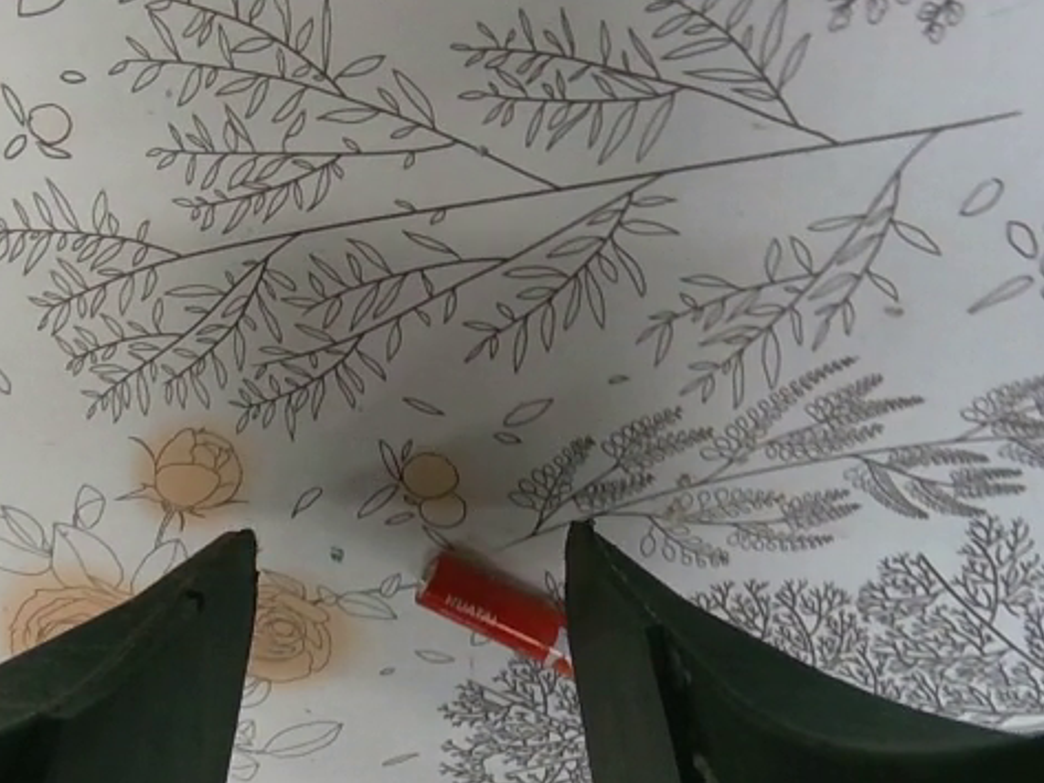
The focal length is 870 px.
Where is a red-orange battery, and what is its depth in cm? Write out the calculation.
Position in the image: (464, 594)
Endpoints: (492, 638), (518, 586)
Size in the image = √((518 - 492)² + (638 - 586)²) = 58 px
True size ≈ 1.1 cm
Distance from the camera = focal length × true size / size in the image = 870 × 1.1 / 58 = 16.5 cm
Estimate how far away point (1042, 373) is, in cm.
13.7
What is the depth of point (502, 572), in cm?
16.7
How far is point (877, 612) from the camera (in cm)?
16.2
